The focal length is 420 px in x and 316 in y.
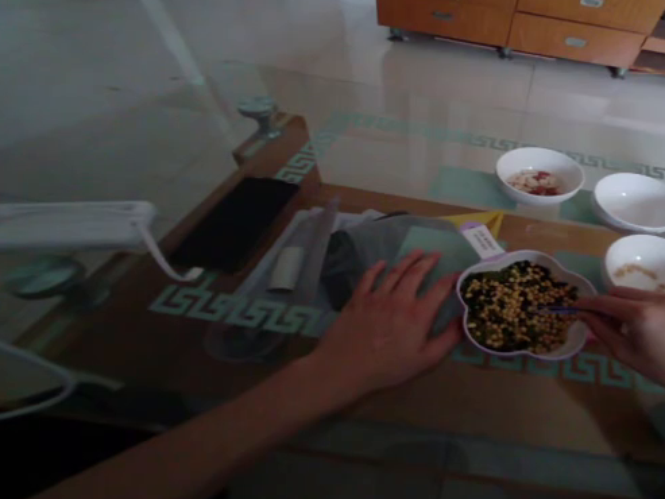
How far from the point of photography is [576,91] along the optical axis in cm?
149.5

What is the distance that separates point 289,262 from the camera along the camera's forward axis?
0.879 m

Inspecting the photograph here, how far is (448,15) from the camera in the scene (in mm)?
1360

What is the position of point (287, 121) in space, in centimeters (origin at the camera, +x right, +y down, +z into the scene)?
(-8.3, -30.6, 80.8)

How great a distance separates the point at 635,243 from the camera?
40.2 centimetres

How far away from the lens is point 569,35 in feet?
4.027

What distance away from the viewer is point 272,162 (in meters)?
0.780

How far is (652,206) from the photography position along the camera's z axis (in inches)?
17.63

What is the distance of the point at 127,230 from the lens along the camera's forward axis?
0.540 meters

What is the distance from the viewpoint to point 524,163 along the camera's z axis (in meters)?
0.508

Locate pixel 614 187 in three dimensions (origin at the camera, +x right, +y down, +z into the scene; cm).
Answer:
(34.7, -9.5, 45.4)
